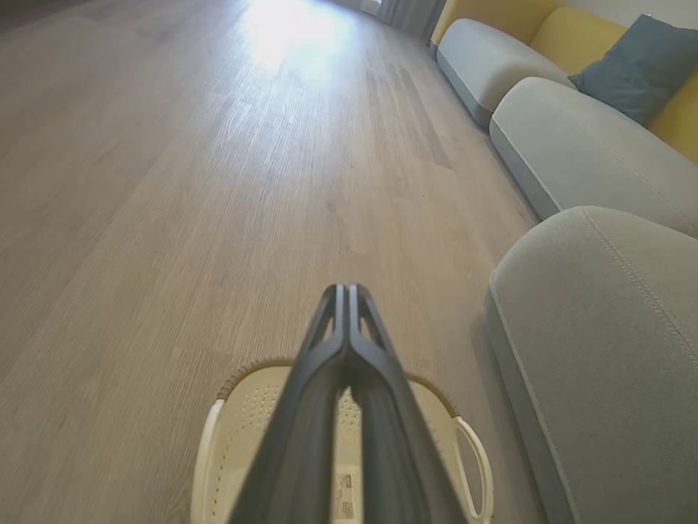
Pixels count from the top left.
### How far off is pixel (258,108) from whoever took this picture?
about 1.19 m

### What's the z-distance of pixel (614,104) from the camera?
about 1.43 m

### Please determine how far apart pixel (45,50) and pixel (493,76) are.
about 1.74 m

